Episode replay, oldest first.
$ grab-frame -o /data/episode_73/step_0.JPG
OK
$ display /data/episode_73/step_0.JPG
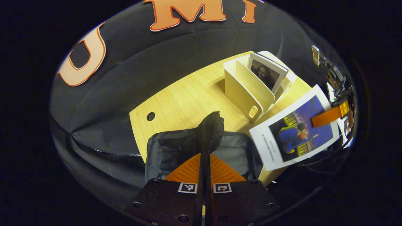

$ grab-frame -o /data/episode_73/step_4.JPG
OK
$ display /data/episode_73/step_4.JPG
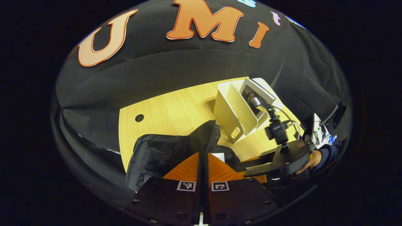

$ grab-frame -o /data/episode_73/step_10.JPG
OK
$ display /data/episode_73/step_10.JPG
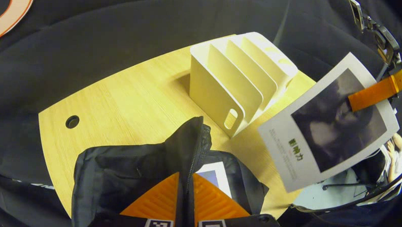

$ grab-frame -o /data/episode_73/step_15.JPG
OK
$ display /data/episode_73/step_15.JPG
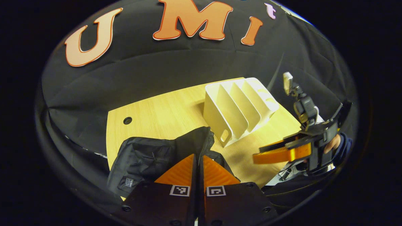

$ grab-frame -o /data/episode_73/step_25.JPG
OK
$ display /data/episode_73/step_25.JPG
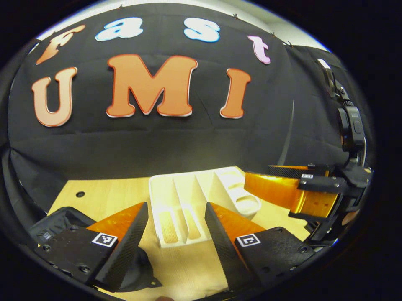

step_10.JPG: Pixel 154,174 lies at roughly 12.6 inches from the camera.
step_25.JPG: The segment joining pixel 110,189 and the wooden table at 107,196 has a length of 2.3 inches.
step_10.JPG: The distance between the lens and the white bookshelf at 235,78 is 17.4 inches.
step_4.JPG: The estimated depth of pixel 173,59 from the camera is 16.5 inches.
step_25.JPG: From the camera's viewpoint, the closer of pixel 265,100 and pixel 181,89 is pixel 181,89.
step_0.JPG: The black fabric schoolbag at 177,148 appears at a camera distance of 13.5 inches.
